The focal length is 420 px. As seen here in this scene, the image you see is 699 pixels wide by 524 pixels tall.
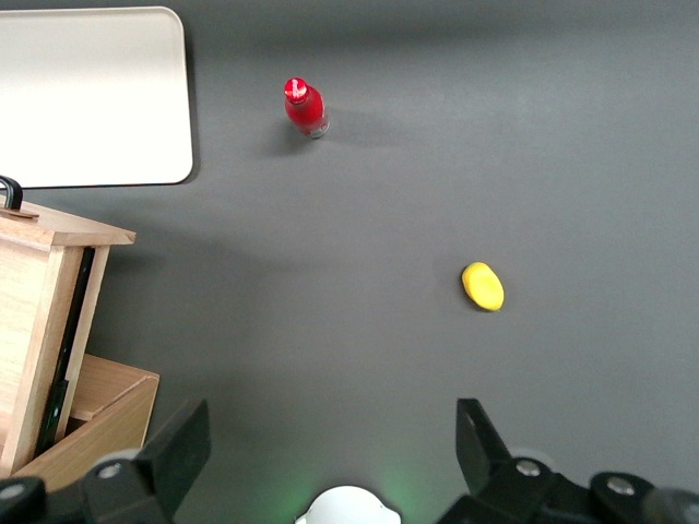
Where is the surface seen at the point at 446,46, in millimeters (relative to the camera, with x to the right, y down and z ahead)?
(146, -345, 666)

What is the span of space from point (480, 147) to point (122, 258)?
617mm

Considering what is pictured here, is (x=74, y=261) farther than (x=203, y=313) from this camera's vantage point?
No

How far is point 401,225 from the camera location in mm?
697

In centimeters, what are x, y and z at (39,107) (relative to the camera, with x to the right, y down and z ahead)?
(-50.0, -24.7, 66.2)

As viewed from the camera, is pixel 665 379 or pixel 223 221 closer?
pixel 223 221

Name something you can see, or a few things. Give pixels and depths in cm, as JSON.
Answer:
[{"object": "handle", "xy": [9, 195], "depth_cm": 44.5}]

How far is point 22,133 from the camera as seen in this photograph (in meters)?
0.666

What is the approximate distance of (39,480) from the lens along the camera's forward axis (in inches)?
3.72

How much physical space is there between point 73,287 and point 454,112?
0.590 m

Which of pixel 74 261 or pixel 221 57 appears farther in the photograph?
pixel 221 57

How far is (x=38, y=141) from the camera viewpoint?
66.8 centimetres

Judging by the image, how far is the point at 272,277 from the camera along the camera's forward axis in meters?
0.704

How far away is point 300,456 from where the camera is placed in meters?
0.743

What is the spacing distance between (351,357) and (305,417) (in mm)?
135

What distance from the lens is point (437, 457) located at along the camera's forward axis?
748mm

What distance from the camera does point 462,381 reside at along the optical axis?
732mm

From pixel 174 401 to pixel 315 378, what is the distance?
0.817 ft
